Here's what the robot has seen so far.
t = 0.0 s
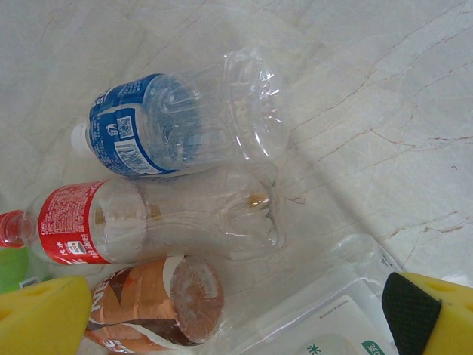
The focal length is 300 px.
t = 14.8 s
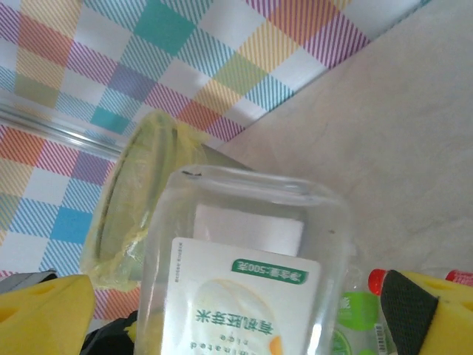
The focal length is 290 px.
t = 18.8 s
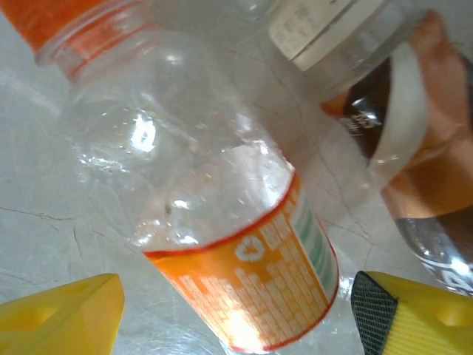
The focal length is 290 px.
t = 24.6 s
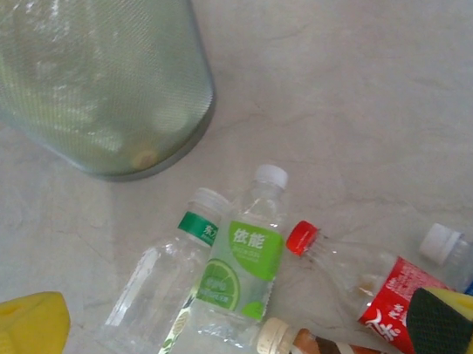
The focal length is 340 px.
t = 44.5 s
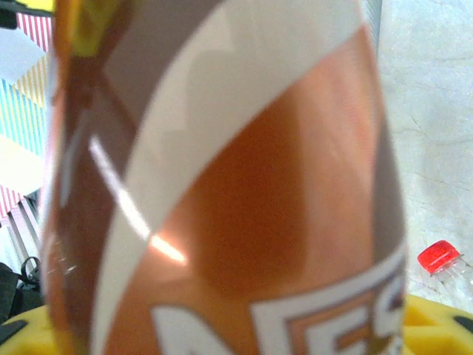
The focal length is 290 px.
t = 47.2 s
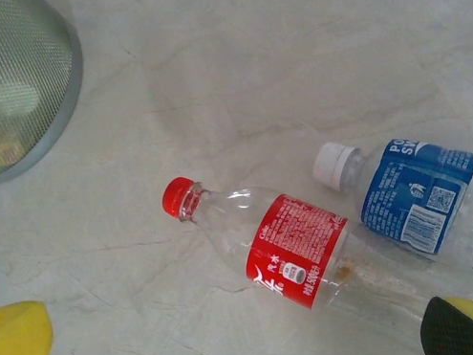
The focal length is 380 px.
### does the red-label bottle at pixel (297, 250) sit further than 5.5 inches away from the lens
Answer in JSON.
{"answer": true}

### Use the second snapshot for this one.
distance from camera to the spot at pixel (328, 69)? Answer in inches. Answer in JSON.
{"answer_in": 22.9}

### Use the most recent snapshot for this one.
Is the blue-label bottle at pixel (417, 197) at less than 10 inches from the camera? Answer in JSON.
{"answer": true}

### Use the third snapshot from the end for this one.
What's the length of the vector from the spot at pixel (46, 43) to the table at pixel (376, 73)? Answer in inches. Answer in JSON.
{"answer_in": 13.5}

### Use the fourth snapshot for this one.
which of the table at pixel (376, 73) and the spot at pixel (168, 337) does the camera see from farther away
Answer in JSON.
{"answer": "table at pixel (376, 73)"}

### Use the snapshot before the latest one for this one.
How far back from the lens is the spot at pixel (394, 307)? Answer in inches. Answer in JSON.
{"answer_in": 2.6}

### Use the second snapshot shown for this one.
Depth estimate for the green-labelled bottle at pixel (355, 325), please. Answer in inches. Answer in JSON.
{"answer_in": 12.7}

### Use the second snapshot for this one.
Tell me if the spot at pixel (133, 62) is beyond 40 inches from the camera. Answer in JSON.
{"answer": false}

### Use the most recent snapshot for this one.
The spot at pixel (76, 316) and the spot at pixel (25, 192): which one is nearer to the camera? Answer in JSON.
{"answer": "spot at pixel (76, 316)"}

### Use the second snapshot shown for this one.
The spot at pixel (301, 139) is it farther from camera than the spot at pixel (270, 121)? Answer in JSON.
{"answer": false}

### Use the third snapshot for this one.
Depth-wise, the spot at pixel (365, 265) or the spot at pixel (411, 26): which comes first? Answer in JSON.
{"answer": "spot at pixel (411, 26)"}

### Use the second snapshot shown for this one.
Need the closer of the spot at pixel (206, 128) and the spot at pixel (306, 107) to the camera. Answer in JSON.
{"answer": "spot at pixel (306, 107)"}

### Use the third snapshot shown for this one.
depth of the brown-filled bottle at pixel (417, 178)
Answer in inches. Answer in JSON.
{"answer_in": 3.2}

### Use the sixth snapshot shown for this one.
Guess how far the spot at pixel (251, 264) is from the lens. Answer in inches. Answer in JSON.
{"answer_in": 9.1}

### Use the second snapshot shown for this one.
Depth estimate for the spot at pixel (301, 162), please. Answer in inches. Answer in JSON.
{"answer_in": 21.9}

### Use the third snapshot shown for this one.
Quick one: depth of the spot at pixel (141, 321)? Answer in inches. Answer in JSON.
{"answer_in": 6.1}

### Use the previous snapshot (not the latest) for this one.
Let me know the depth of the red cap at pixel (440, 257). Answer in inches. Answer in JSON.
{"answer_in": 9.5}

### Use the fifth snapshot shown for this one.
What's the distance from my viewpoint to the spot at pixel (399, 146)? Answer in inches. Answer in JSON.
{"answer_in": 13.8}

